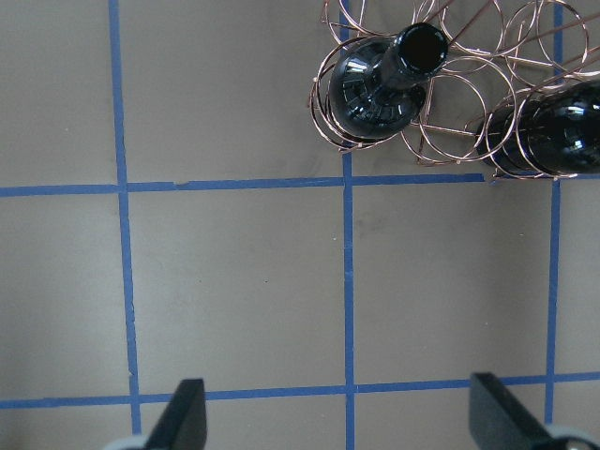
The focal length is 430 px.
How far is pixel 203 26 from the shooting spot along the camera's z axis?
45.5 cm

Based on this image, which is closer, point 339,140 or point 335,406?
point 339,140

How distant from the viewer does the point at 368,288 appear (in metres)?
0.490

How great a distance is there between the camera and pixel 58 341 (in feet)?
1.571

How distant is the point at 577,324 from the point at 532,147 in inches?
10.45

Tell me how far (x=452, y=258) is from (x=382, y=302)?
0.305ft

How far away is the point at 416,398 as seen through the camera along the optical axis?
504 mm

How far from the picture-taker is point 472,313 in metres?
0.498

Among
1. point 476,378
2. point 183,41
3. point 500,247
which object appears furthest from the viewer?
point 500,247

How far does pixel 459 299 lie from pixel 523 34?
0.993 feet

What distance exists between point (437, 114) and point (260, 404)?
1.254 feet

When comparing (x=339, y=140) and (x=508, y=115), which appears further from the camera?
(x=339, y=140)

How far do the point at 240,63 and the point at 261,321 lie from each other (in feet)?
0.926

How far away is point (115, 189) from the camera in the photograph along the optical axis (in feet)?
1.530

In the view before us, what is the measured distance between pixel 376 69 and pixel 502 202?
284mm

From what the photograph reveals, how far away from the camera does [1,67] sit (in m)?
0.449

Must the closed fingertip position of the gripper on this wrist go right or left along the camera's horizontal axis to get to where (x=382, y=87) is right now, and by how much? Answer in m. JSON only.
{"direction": "right", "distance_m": 0.038}

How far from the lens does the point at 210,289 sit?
0.481 meters

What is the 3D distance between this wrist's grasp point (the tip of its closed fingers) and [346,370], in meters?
0.357

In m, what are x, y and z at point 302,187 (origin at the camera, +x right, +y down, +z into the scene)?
(-0.004, -0.038, 0.476)

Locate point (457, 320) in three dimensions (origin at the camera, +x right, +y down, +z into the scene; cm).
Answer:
(17.5, 11.3, 49.8)

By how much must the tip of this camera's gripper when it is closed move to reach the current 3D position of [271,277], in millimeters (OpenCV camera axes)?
(-49, 1, 324)

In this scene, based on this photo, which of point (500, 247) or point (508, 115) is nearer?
point (508, 115)

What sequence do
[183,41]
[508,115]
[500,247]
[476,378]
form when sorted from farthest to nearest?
[500,247]
[183,41]
[508,115]
[476,378]

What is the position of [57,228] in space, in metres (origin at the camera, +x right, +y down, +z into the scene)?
(-0.268, 0.007, 0.467)

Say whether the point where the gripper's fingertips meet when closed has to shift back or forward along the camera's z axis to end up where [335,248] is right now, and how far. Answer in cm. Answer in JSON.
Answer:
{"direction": "forward", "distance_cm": 32.4}

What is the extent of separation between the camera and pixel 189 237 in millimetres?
475
